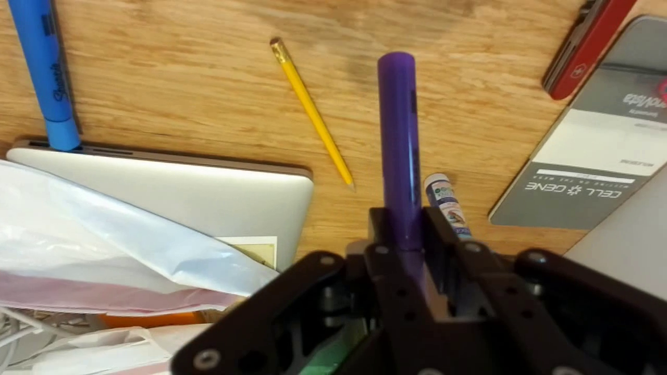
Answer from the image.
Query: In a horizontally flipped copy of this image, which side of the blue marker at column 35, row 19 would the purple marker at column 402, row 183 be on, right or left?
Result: left
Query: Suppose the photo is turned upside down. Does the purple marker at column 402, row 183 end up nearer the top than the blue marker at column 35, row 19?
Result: yes
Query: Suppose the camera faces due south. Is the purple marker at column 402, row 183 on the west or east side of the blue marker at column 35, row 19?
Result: west
